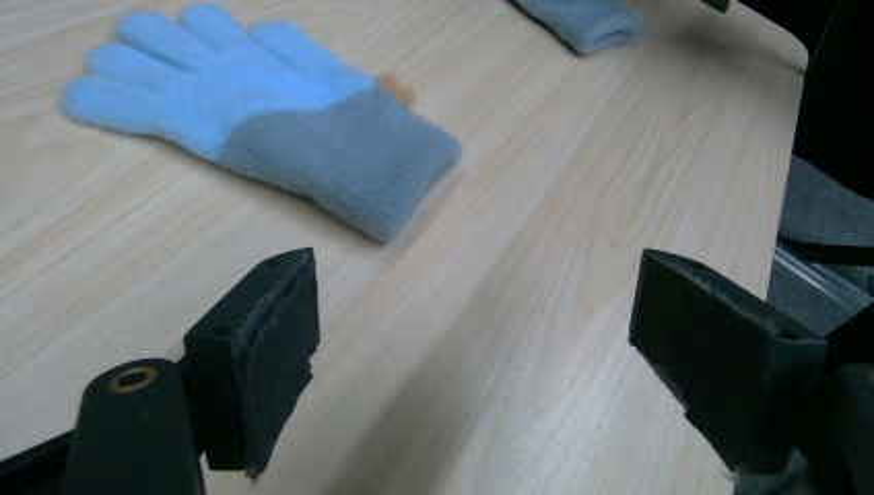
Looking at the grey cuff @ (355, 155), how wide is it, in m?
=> 0.061 meters or so.
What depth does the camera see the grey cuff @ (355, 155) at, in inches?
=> Depth: 6.1 inches.
